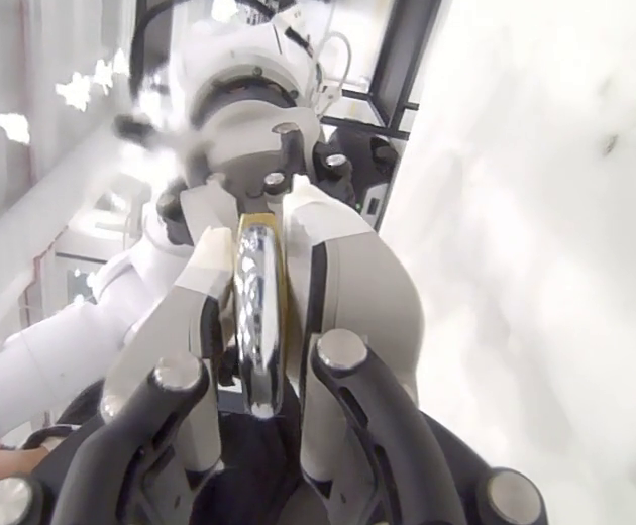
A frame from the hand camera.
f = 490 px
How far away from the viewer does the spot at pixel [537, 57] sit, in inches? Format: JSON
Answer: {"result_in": 12.2}
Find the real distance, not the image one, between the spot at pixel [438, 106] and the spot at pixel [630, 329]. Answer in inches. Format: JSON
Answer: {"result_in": 12.3}
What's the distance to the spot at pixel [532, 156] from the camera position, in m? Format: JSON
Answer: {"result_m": 0.301}
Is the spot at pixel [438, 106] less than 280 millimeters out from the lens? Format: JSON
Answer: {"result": false}
